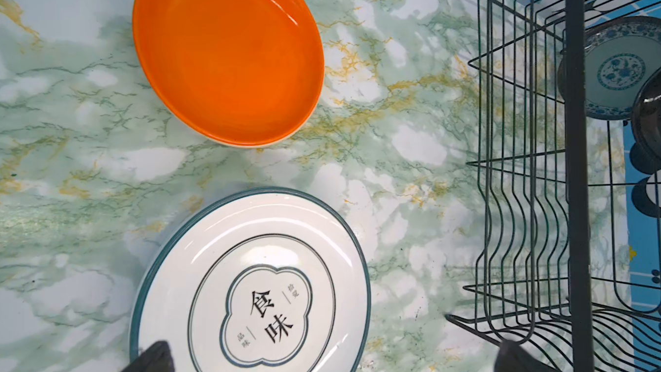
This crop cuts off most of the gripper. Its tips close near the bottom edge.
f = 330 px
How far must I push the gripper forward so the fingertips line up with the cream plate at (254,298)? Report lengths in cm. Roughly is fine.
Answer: 12 centimeters in the pointing direction.
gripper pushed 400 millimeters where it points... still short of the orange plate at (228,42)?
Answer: no
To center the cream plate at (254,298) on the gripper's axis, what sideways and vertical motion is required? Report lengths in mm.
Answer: In the end effector's frame, pointing the fingers straight at the cream plate at (254,298) calls for a shift of 56 millimeters to the left and 109 millimeters down.
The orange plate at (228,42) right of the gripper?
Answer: no
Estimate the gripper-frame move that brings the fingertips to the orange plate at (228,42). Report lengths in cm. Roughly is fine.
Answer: Shift 8 centimeters to the left, 5 centimeters up and 24 centimeters forward.
